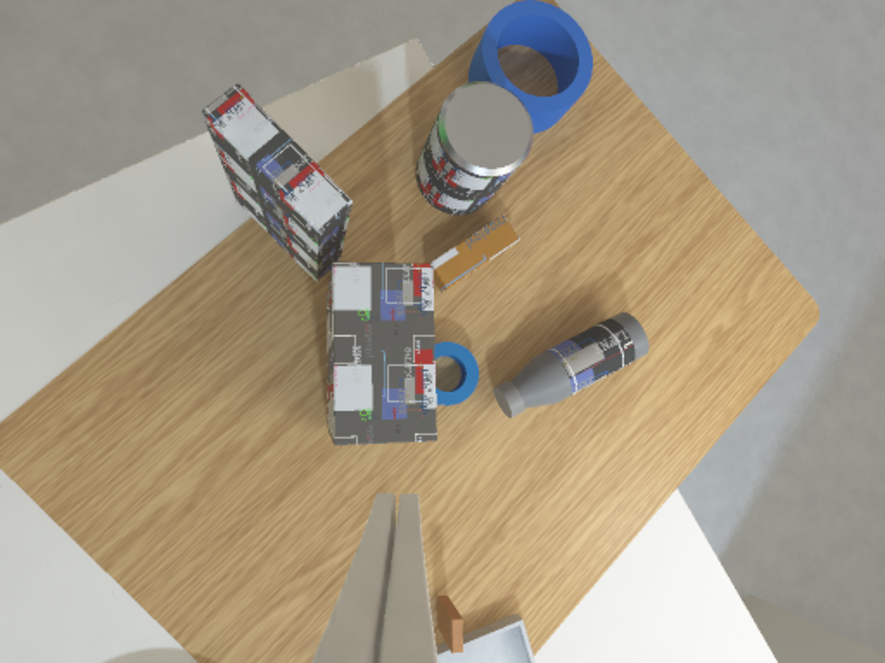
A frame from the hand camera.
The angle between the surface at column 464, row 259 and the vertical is 90 degrees.
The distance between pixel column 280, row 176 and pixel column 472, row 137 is 6.2 inches.
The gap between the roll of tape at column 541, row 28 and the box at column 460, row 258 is 3.5 inches.
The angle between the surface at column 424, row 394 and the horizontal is 0 degrees.
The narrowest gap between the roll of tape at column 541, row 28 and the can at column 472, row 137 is 1.2 inches.
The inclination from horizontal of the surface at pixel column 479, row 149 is 0 degrees.
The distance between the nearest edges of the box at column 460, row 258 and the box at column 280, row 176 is 2.9 inches.
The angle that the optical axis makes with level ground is 77 degrees.
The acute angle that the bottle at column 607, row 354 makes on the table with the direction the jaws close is 28 degrees.
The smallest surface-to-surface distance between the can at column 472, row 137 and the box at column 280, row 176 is 3.7 inches.
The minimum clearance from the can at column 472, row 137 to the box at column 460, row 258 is 0.7 inches.
